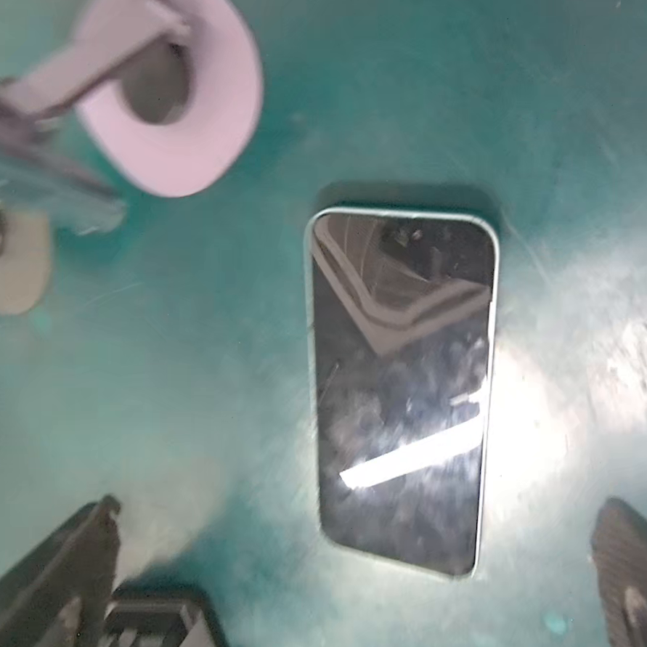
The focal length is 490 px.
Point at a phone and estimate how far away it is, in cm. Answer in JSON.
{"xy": [400, 270], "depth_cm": 19.0}
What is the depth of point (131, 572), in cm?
28.3
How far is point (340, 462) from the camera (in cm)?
21.9
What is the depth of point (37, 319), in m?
0.261
